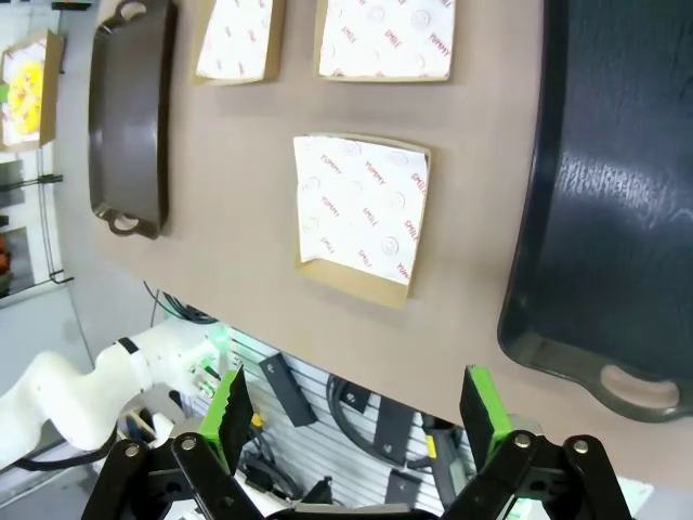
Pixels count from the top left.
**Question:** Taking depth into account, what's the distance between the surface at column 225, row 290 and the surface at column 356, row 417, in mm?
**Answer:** 323 millimetres.

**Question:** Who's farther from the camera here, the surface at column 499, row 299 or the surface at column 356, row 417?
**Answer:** The surface at column 356, row 417.

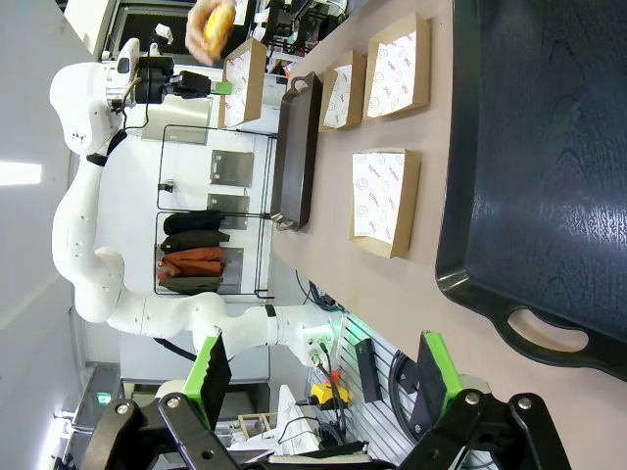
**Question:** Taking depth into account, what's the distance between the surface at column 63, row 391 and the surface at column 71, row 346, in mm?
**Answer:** 607 millimetres.

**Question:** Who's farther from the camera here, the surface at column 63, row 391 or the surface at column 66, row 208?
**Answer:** The surface at column 63, row 391.

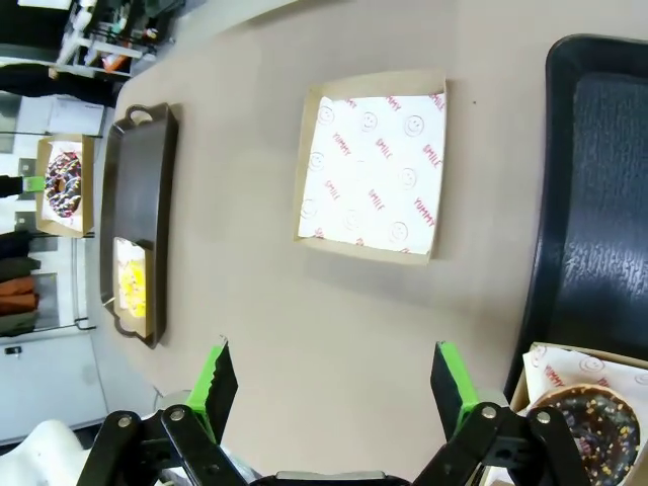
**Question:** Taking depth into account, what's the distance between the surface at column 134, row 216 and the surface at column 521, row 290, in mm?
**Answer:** 616 millimetres.

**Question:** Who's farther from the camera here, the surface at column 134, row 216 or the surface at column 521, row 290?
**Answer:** The surface at column 134, row 216.

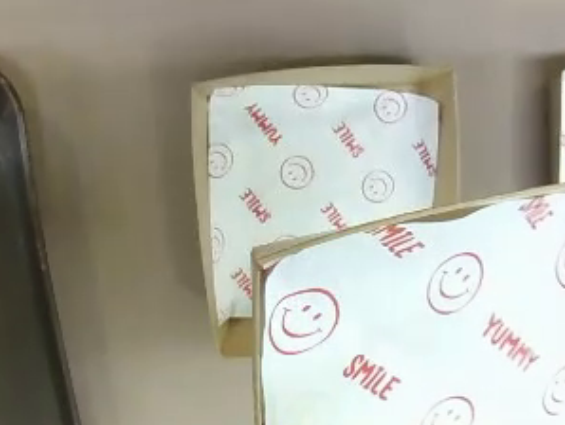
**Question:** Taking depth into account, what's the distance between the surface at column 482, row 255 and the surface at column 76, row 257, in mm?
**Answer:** 264 millimetres.

